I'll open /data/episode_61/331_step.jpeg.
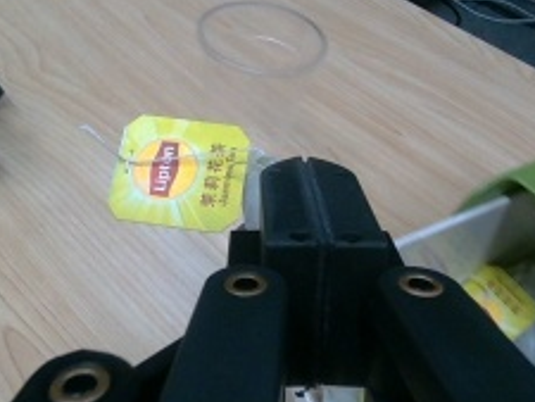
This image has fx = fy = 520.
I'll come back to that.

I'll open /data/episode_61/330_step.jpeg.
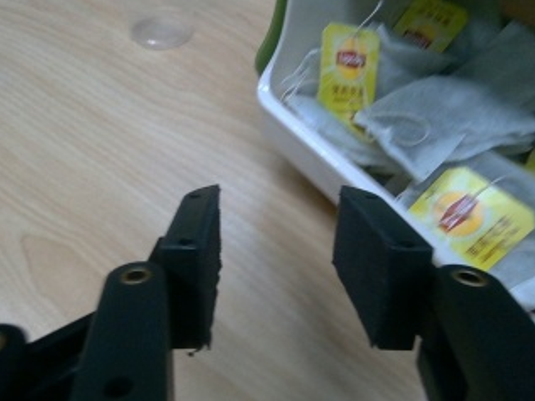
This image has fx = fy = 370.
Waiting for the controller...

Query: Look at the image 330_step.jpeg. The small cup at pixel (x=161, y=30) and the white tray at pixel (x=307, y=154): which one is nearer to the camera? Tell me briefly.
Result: The white tray is nearer.
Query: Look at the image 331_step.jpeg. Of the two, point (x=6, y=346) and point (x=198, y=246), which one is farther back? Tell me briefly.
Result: That's point (x=198, y=246).
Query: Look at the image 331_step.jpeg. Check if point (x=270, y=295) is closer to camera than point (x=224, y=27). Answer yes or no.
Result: yes
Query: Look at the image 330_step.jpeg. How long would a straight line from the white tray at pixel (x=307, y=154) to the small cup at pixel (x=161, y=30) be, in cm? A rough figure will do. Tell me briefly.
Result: Straight line: 21 centimeters.
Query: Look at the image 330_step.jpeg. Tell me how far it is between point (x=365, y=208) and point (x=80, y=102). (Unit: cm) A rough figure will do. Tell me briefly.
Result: Around 21 centimeters, point to point.
